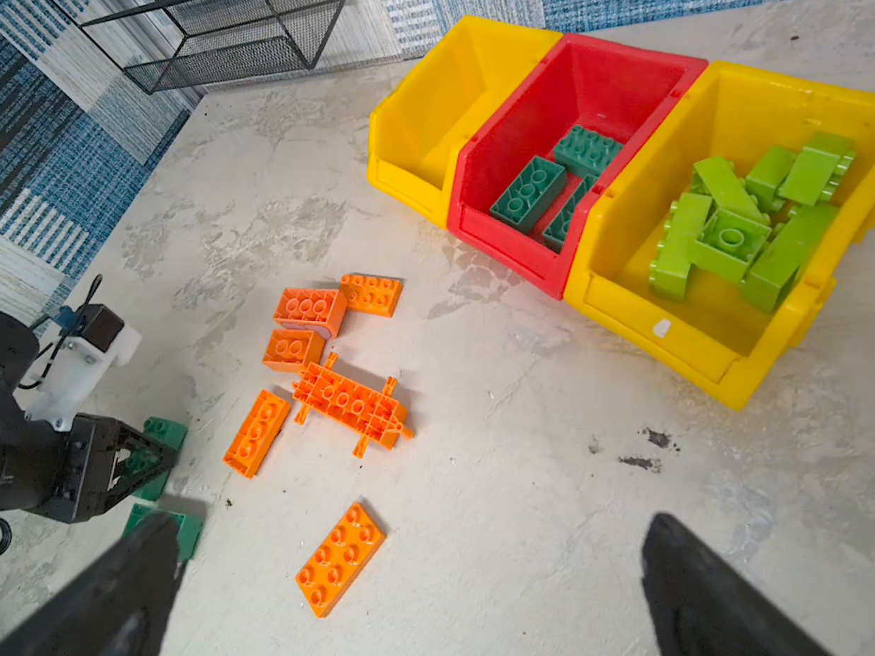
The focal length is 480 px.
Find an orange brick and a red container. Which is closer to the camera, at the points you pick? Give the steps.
Orange brick: at (326, 576), depth ≈ 32.3 cm
Red container: at (608, 86), depth ≈ 39.9 cm
Compare the depths: 32.3 < 39.9
Answer: orange brick
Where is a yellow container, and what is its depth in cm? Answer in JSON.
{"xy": [743, 110], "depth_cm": 32.5}
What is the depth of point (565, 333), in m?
0.355
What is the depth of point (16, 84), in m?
0.659
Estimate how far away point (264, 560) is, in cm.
36.1
